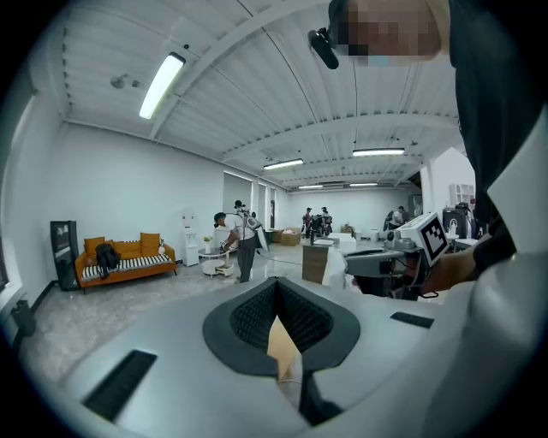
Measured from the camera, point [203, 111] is 173.9 centimetres away.
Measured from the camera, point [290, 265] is 304.5 centimetres away.
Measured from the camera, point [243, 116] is 202.0 centimetres away.
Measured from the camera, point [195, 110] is 168.3 centimetres away.
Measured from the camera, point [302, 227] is 549.9 centimetres away.
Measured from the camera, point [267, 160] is 406.6 centimetres away.
